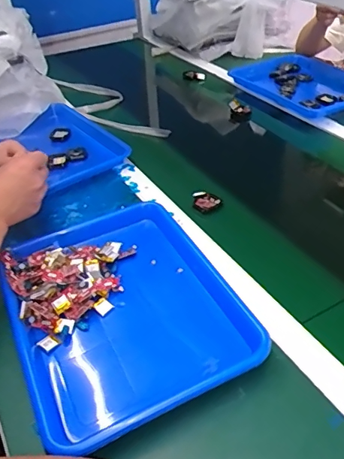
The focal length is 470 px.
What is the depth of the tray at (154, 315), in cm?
57.4
